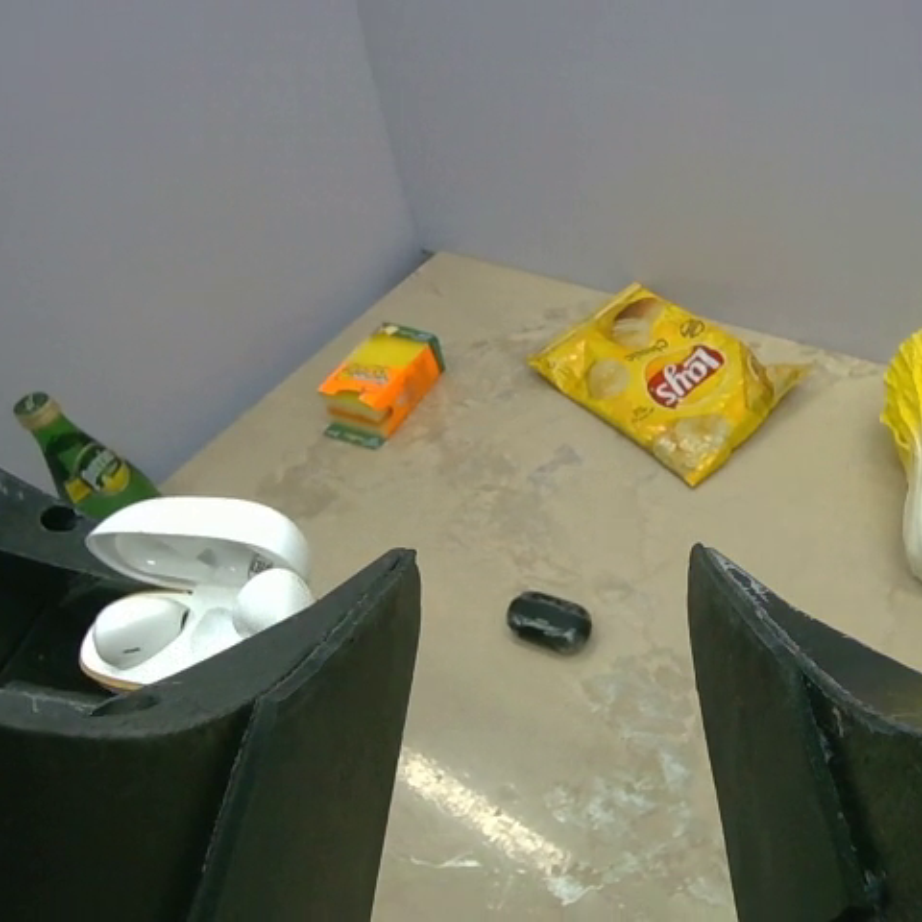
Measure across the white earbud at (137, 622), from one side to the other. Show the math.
Real span ≈ 1.4 cm
Opposite edges: (123, 600), (157, 654)
Span in the image = √((157 − 123)² + (654 − 600)²) = 64 px
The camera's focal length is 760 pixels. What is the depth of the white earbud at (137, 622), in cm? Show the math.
Depth = focal length × real span ÷ span in the image = 760 × 1.4 ÷ 64 = 16.6 cm
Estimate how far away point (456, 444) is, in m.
0.743
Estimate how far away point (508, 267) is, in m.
0.945
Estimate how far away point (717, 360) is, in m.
0.733
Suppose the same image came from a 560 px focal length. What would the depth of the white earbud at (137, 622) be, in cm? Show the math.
Depth = focal length × real span ÷ span in the image = 560 × 1.4 ÷ 64 = 12.2 cm
